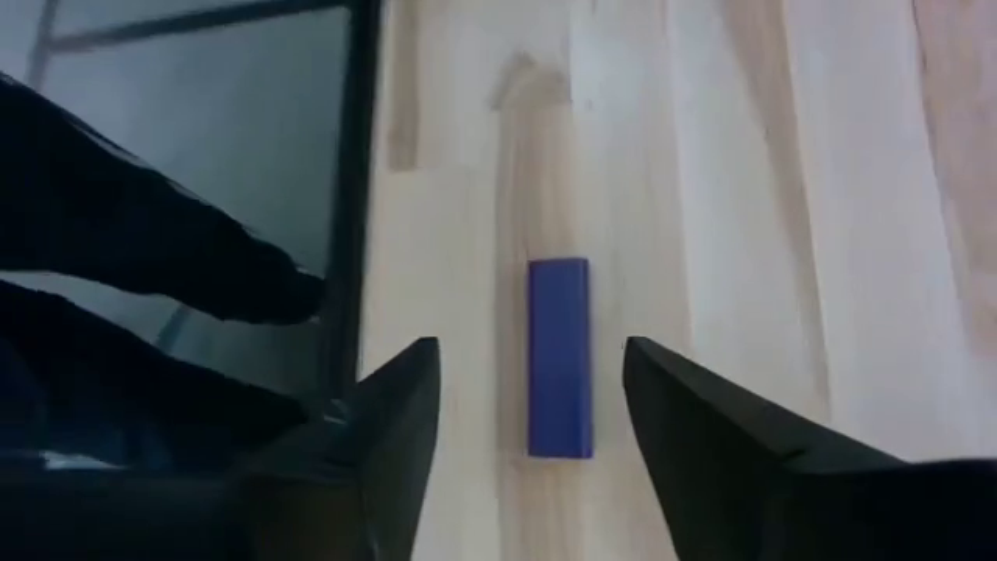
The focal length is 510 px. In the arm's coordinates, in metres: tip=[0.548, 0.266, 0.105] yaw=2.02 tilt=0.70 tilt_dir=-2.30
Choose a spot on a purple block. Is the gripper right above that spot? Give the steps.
Purple block: at (556, 359)
Going straight down, the gripper lands at: (597, 389)
Gap right in the image ≈ -0.014 m
Gap up in the image ≈ 0.011 m
Image right, in the arm's axes = (cos(yaw), sin(yaw)) = (cos(2.02), sin(2.02)) = (-0.434, 0.901)
Image up, in the arm's axes = (-sin(yaw), cos(yaw)) = (-0.901, -0.434)
Move = gap right · image right + gap up · image up = -0.014 · (-0.434, 0.901) + 0.011 · (-0.901, -0.434) = (-0.004, -0.017) m
New position = tip + move = (0.548, 0.266) + (-0.004, -0.017) = (0.544, 0.249) m
Distance to move = √((-0.004)² + (-0.017)²) = 0.017 m
Lined up (within 0.02 m)? 0.017 < 0.02, so yes
